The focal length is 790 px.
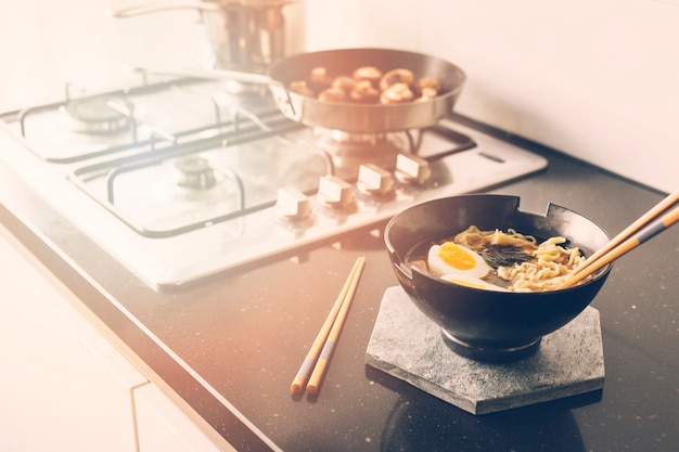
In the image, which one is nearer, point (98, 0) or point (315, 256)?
point (315, 256)

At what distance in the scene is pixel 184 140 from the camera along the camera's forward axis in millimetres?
1342

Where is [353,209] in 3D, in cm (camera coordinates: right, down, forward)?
(2, -2, 111)

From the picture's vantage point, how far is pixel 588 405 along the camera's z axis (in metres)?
0.76

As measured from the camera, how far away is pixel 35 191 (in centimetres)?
115

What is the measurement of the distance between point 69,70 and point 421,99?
892 mm

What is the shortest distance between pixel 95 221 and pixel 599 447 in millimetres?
684

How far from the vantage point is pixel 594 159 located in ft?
4.18

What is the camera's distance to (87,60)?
5.81 ft

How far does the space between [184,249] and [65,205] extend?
0.73ft

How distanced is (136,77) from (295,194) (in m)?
0.79

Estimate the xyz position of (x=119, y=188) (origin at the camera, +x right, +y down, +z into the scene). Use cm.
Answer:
(-33, -6, 117)

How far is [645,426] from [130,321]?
0.54 meters

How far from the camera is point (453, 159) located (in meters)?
1.29

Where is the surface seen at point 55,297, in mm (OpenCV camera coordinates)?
(-358, 90, 996)

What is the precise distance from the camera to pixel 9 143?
50.8 inches

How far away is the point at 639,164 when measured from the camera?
47.9 inches

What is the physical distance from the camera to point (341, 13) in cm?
158

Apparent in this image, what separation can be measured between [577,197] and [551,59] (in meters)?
0.24

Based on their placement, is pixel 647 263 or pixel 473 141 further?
pixel 473 141

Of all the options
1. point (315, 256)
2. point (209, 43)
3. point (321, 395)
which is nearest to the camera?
point (321, 395)

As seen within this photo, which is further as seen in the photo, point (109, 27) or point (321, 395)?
point (109, 27)

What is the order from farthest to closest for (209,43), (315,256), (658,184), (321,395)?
1. (209,43)
2. (658,184)
3. (315,256)
4. (321,395)
